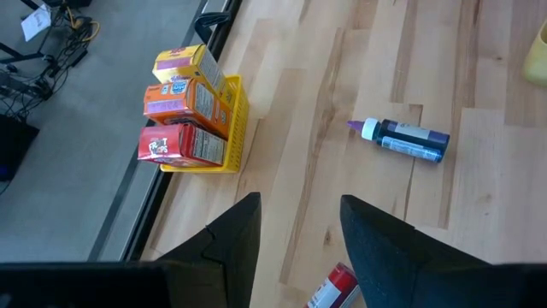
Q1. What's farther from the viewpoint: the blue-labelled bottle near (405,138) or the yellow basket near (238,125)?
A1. yellow basket

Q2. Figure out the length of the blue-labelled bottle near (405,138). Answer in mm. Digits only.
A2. 118

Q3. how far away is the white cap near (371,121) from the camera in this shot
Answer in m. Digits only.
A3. 0.350

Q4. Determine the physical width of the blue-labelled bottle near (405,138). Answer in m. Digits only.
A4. 0.032

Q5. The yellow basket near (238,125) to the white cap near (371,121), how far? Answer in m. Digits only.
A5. 0.186

